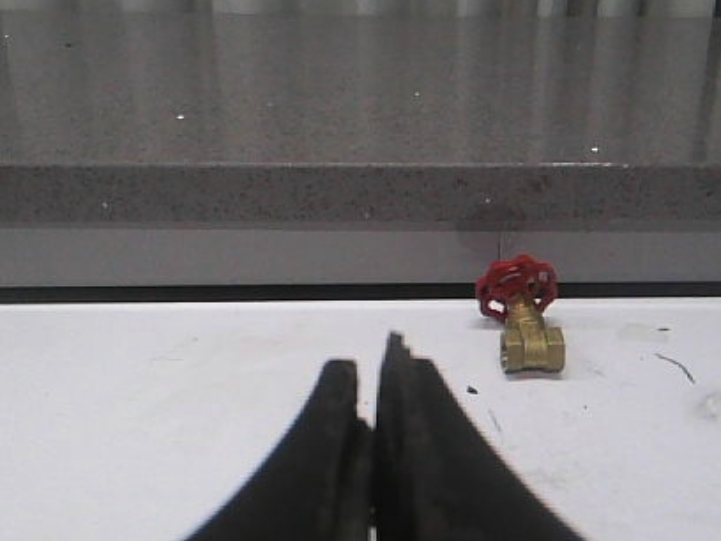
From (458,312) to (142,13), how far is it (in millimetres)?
690

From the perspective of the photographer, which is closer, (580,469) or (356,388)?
(356,388)

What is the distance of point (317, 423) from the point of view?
10.4 centimetres

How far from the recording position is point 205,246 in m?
0.579

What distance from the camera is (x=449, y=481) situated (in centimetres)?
8.7

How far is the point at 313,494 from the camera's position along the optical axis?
86 mm

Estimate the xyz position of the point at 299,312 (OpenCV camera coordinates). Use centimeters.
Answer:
(-4.0, 2.7, 57.2)

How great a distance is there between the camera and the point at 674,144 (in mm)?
587

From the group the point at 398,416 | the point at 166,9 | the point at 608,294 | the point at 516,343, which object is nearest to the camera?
the point at 398,416

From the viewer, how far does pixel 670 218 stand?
56.7 cm

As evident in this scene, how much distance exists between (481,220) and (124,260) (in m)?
0.239

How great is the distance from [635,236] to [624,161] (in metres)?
0.053

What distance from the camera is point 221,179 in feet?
1.819

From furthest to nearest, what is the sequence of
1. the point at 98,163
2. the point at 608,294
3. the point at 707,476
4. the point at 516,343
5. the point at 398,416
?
the point at 608,294 > the point at 98,163 > the point at 516,343 > the point at 707,476 > the point at 398,416

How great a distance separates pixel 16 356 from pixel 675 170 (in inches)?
16.54

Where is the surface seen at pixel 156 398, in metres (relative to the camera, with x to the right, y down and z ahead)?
(-0.111, 0.069, 0.479)

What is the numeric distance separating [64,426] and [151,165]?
0.574 feet

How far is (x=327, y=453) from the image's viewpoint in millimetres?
95

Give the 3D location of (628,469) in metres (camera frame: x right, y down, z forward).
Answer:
(0.129, 0.096, 0.422)

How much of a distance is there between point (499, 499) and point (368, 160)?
0.485 metres

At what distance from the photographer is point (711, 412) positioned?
465mm

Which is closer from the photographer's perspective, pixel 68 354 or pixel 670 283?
pixel 68 354

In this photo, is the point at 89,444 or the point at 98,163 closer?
the point at 89,444
